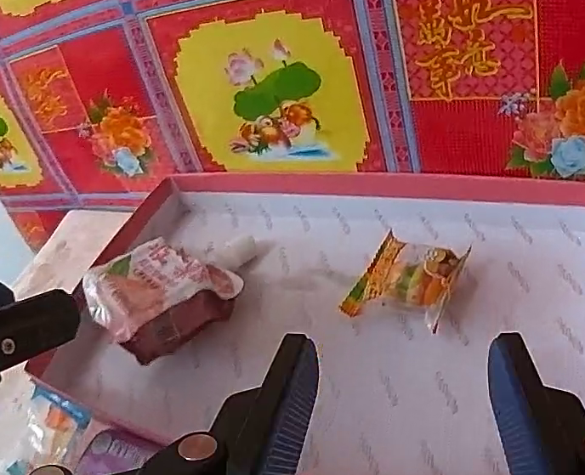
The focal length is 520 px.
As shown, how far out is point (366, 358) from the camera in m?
0.241

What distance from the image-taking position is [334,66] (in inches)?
10.14

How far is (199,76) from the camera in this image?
0.970ft

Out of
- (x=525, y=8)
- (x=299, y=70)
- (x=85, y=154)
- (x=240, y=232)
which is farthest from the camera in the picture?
(x=85, y=154)

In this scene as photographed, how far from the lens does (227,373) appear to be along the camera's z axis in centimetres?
25.9

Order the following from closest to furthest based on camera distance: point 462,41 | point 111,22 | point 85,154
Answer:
point 462,41
point 111,22
point 85,154

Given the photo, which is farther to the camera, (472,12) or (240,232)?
(240,232)

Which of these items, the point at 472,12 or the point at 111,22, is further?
the point at 111,22

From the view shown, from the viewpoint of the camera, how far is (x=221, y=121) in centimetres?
31.2

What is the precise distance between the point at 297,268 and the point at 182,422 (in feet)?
0.359

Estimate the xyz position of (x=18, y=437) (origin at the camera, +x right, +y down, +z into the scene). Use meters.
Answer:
(-0.169, 0.117, 0.265)

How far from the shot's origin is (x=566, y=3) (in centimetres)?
18.7

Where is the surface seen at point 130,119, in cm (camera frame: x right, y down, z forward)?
(-11.3, -7.8, 34.0)

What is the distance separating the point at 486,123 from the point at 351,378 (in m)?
0.142

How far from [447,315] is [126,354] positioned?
181 mm

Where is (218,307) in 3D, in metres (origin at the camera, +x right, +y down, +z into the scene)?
(-0.040, 0.037, 0.277)

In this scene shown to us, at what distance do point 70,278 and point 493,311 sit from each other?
11.37 inches

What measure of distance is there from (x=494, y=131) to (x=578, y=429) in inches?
7.84

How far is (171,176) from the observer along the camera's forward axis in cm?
35.9

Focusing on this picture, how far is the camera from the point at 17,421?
0.274 m

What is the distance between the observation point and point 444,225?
289 millimetres

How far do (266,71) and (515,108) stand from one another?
0.134 meters
